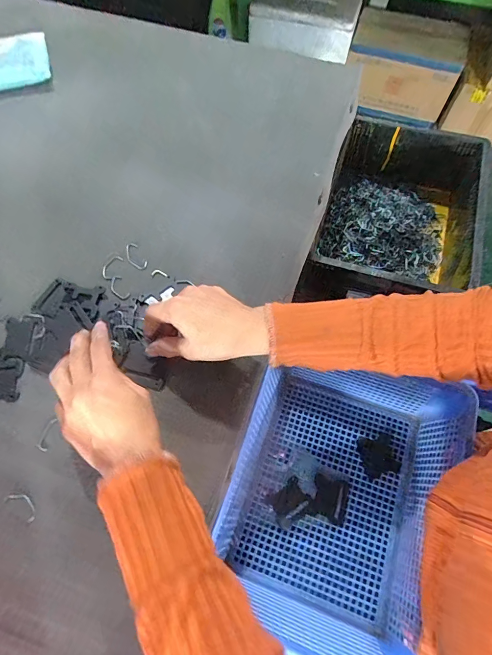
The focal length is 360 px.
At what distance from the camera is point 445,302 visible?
31.4 centimetres

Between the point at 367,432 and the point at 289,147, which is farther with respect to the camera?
the point at 289,147

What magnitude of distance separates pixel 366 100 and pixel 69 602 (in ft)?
6.16

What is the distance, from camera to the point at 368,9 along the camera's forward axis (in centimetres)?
140.0

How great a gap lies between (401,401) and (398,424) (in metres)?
0.03

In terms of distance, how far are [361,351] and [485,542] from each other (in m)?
0.16

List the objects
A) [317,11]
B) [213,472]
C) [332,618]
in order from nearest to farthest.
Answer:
[213,472], [332,618], [317,11]

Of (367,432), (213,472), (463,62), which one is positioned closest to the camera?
(213,472)

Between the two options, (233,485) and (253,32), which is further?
(253,32)

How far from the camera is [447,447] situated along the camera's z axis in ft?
1.32

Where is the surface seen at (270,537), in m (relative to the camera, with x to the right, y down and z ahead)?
(0.030, 0.251, 0.425)

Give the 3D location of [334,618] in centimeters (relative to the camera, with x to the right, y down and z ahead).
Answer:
(9.7, 31.8, 38.8)

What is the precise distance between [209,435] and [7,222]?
0.39 meters

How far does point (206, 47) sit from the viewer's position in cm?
66.1

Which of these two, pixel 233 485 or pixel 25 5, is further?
pixel 25 5

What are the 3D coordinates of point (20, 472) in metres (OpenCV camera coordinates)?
(-0.213, 0.137, 0.336)

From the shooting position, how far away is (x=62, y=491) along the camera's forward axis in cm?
32.9

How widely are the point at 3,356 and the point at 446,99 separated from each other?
6.136ft

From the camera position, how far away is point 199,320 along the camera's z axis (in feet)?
1.04

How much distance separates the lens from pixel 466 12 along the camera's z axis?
143.6 cm

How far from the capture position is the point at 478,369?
1.027 ft

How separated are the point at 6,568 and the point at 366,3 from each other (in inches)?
77.92

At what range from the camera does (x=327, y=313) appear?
12.71 inches
